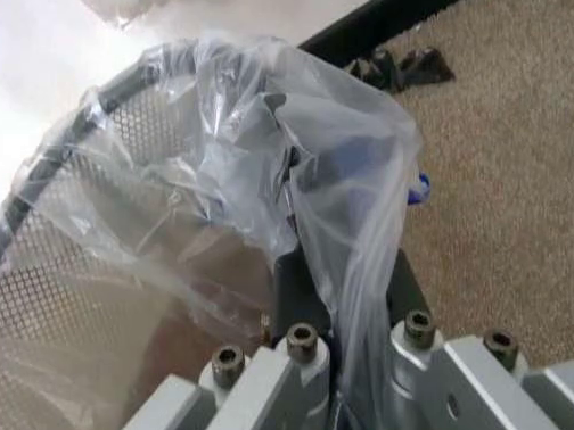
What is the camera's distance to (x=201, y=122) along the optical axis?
0.140 m

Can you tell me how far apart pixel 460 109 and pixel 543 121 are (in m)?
0.077

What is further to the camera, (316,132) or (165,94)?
(165,94)

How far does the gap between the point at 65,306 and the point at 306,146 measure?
148mm

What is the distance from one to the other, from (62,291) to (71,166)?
49 mm

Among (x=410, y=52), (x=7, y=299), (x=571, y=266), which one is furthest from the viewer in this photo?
(x=410, y=52)

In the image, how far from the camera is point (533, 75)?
0.369m

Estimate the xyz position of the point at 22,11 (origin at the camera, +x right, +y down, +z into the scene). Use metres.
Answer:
(-0.323, -0.185, 0.459)

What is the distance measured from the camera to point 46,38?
0.483 meters

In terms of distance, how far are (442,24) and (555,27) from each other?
0.378 ft

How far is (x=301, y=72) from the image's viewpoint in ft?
0.402

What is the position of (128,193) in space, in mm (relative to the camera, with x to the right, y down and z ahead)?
(-75, -7, 175)

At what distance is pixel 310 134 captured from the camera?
0.115 m

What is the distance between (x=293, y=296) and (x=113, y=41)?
484mm

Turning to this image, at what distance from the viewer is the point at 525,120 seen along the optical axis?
0.358m

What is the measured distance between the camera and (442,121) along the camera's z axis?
1.328 ft

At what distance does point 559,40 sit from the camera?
0.368 meters

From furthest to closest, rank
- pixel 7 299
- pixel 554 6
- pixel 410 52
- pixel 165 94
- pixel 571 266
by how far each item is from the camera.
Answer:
pixel 410 52, pixel 554 6, pixel 571 266, pixel 7 299, pixel 165 94

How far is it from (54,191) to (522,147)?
1.243ft

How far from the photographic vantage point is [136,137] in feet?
0.536

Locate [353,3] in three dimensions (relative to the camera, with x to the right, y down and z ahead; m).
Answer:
(0.080, -0.191, 0.455)

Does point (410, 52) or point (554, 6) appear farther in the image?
point (410, 52)

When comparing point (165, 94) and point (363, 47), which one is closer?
point (165, 94)
